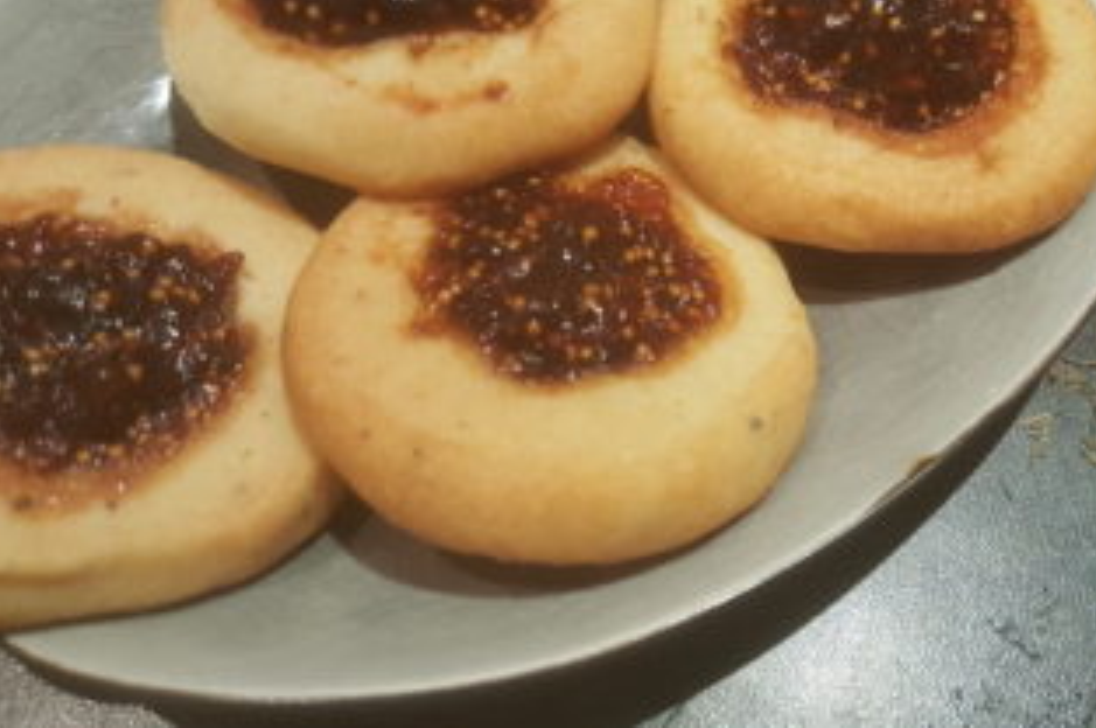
[request] check: width of the thumbprint cookie @ (551, 365) < 4.8 cm? True or false?
[reply] False
[request] What distance is the thumbprint cookie @ (551, 365) from the camera at (centimetres)? Tell me briefly.
[reply] Estimated at 23.8 cm.
